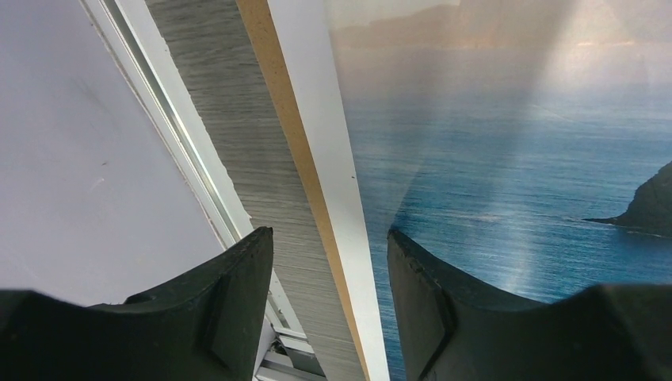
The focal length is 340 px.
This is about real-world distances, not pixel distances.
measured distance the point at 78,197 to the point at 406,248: 18.2 centimeters
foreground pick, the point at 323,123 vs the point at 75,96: The point at 323,123
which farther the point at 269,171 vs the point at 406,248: The point at 269,171
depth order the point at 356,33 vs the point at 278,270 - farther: The point at 278,270
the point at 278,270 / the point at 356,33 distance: 14.7 centimeters
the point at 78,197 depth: 18.8 centimeters
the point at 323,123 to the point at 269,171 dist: 4.1 centimeters
